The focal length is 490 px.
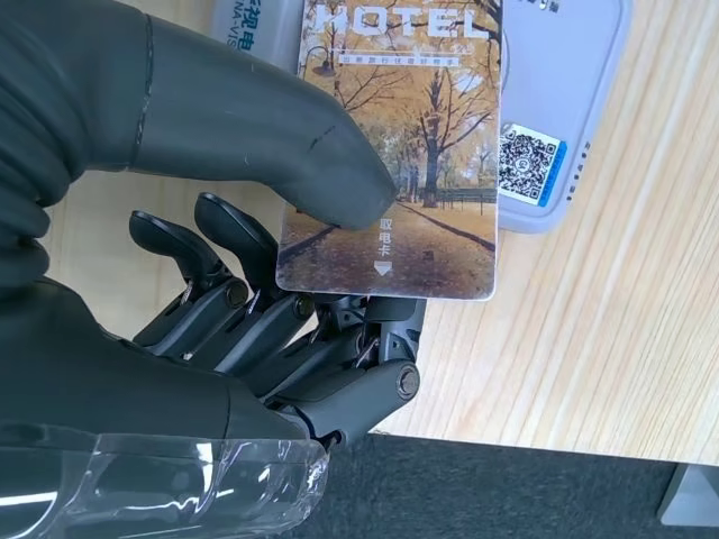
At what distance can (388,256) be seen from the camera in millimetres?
126

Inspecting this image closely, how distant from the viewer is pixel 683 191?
0.686ft

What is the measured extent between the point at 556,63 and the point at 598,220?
0.08m

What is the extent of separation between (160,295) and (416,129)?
0.441 ft

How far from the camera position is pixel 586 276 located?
0.21 metres

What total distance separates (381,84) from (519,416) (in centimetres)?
16.9

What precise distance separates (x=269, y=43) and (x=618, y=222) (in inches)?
6.32

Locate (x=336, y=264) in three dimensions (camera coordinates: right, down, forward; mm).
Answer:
(-6, -1, 127)

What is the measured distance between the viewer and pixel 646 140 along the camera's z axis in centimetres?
20.1

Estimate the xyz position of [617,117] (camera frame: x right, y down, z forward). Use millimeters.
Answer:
(107, -63, 196)

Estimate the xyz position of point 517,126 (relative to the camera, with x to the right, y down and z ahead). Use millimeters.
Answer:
(54, -49, 163)

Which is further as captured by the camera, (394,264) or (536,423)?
(536,423)

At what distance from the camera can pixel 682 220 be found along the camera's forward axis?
21.3 cm

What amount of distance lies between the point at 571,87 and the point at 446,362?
11.9 centimetres

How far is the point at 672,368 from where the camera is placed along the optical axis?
23.3 centimetres

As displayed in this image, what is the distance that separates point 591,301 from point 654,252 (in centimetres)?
3.6

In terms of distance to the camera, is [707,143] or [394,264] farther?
[707,143]

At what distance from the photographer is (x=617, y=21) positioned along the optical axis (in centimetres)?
16.1

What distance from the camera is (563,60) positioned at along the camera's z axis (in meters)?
0.16

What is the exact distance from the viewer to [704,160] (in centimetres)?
20.7

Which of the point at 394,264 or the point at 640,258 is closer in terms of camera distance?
the point at 394,264
